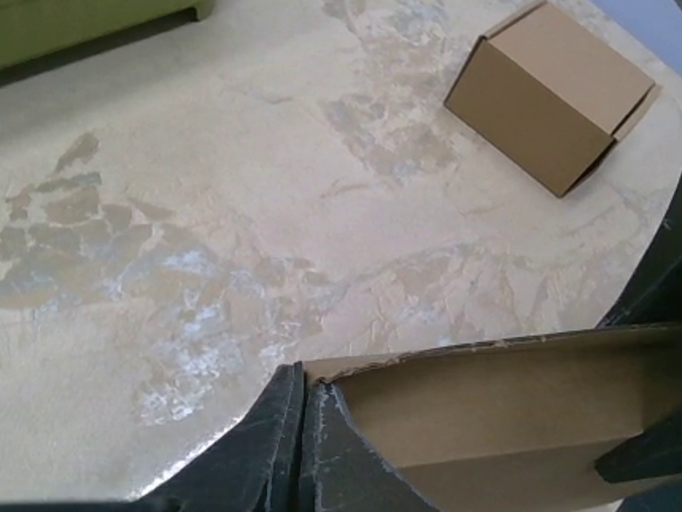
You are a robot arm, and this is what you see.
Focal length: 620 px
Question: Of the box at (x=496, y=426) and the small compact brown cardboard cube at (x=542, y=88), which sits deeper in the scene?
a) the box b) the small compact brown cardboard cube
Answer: b) the small compact brown cardboard cube

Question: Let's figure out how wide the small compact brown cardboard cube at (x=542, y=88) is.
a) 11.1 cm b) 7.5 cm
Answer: a) 11.1 cm

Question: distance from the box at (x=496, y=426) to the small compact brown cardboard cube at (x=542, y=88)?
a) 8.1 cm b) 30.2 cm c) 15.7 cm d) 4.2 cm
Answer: b) 30.2 cm

